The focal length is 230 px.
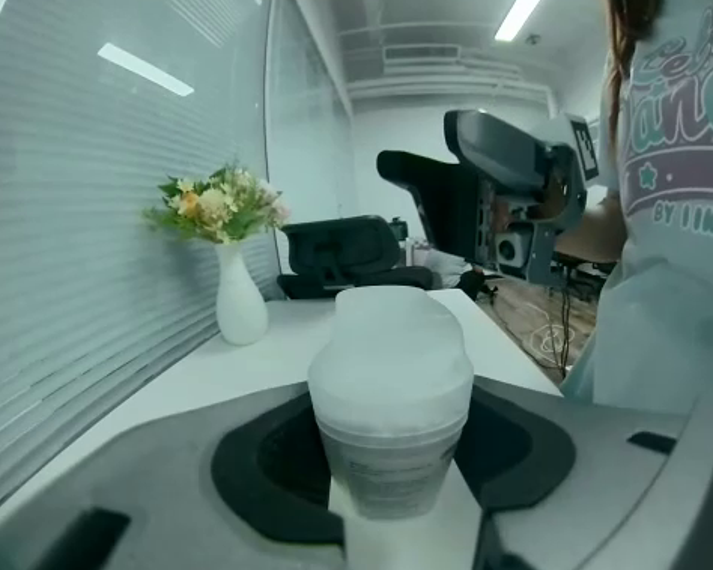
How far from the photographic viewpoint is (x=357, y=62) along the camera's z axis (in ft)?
6.714

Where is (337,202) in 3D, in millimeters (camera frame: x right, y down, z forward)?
(-157, -650, 1729)

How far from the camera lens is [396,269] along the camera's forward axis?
2.020ft

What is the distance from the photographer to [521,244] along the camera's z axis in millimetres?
144

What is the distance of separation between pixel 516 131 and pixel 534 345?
1.900 metres

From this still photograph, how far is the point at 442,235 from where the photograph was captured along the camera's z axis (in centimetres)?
20.0

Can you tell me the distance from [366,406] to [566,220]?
18.3cm

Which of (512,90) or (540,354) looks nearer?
(540,354)

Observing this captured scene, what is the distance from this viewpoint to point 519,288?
2.520 m

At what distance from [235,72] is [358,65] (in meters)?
2.597

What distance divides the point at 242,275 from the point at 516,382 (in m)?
0.477

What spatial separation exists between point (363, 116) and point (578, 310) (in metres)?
3.390

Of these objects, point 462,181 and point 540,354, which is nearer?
point 462,181

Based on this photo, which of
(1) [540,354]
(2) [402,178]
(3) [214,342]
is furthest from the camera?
(1) [540,354]

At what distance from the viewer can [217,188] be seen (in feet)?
1.155

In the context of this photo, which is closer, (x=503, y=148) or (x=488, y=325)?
(x=503, y=148)

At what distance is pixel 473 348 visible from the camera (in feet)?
1.055

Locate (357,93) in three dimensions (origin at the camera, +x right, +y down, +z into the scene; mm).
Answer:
(-56, -2337, 2259)

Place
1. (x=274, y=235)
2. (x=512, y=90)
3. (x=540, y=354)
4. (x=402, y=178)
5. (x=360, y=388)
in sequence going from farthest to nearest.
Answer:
1. (x=512, y=90)
2. (x=540, y=354)
3. (x=274, y=235)
4. (x=402, y=178)
5. (x=360, y=388)

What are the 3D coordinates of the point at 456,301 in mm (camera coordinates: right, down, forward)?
(243, 44, 524)

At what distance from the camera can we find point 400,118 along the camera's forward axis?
8.083 ft

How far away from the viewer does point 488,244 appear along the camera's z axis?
0.186 m

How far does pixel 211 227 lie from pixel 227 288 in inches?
4.62
